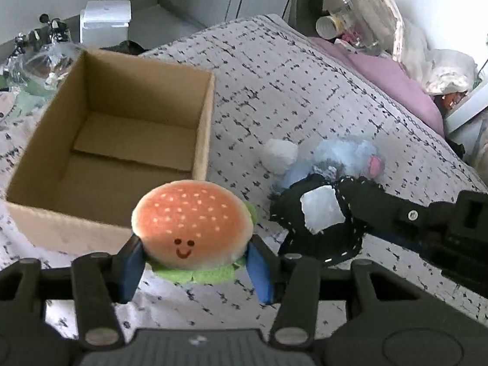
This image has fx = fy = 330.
Operator: Tell me the width of the smiling plush burger in the real world. Roughly is fine. Say it as you would aloud.
Robot: Five centimetres
Operator: What's the spatial distance between the cardboard box at (126, 126) and the smiling plush burger at (189, 224)? Roughly is fine. Say it as you would aloud.
Robot: Thirty centimetres
Operator: Is it the cardboard box or the smiling plush burger that's closer to the camera?
Robot: The smiling plush burger
